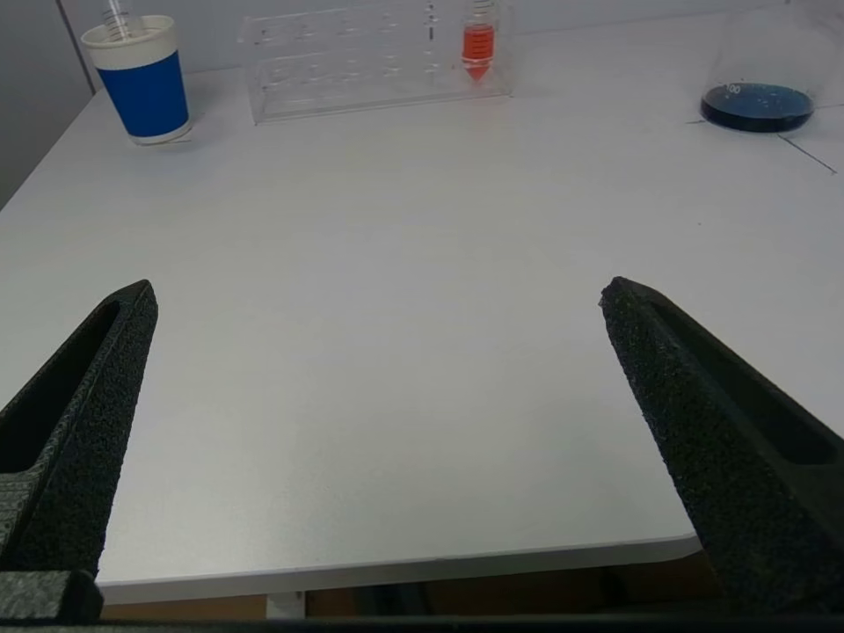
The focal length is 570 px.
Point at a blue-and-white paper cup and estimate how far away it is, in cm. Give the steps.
Pixel: (136, 62)
Endpoints: (129, 38), (153, 143)
Span in the image = sqrt((153 - 129)**2 + (143 - 38)**2) = 108 px
Real span ~ 9.0 cm
Depth = focal length * real span / span in the image = 570 * 9.0 / 108 = 47.5 cm
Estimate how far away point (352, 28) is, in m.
0.59
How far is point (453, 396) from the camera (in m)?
0.26
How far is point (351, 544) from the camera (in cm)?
21.6
